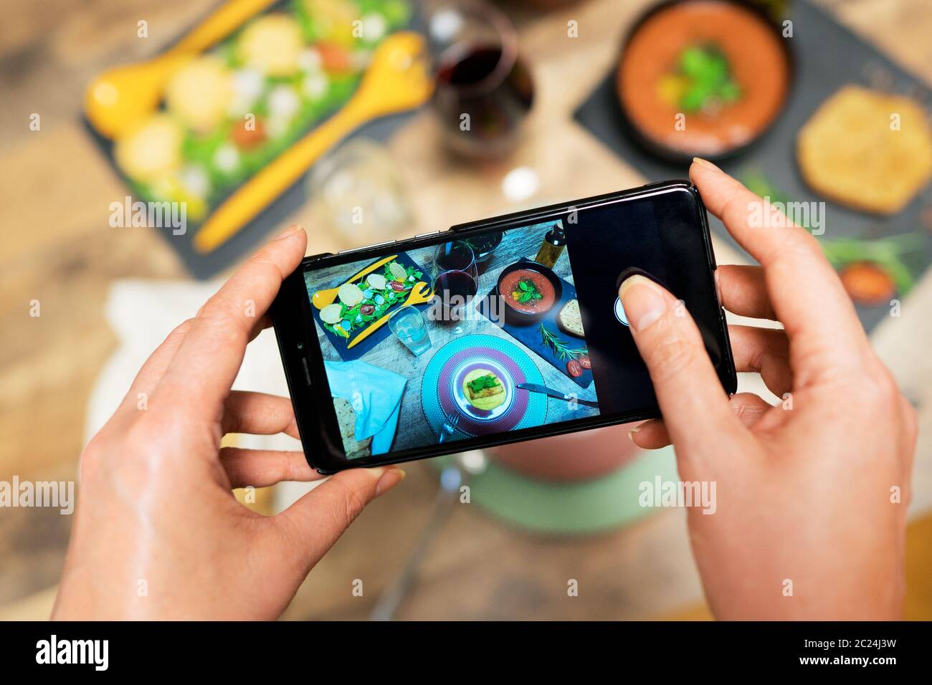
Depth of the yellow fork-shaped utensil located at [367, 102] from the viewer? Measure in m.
0.743 metres from the camera.
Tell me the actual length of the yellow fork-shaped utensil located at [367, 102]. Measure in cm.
About 26.0 centimetres, I think.
